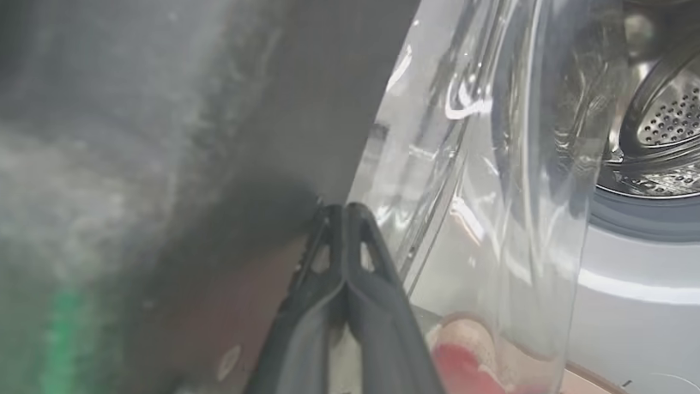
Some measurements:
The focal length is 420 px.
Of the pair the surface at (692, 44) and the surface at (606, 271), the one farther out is the surface at (692, 44).
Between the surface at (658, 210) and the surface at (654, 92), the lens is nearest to the surface at (658, 210).
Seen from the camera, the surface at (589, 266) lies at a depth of 532 mm.
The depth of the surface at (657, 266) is 502 mm.
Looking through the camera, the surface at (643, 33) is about 692 mm away.
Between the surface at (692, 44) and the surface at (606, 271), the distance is 464 mm.
